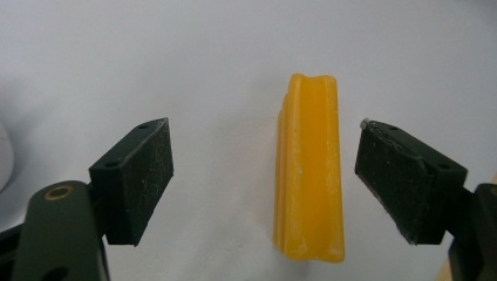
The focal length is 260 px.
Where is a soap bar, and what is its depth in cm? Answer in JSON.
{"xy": [307, 237], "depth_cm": 13.4}
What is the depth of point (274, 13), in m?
0.258
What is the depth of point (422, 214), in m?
0.073
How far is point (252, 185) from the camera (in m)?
0.206
